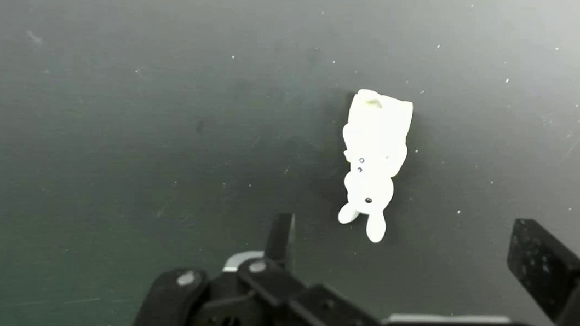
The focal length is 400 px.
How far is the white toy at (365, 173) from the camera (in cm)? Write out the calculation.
Actual size ≈ 9.2 cm
Opposite edges: (352, 221), (388, 96)
Apparent size = √((388 − 352)² + (221 − 96)²) = 130 px
Depth = focal length × actual size ÷ apparent size = 400 × 9.2 ÷ 130 = 28.3 cm
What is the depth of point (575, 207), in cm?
28.9
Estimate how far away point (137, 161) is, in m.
0.29
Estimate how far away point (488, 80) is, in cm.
26.1
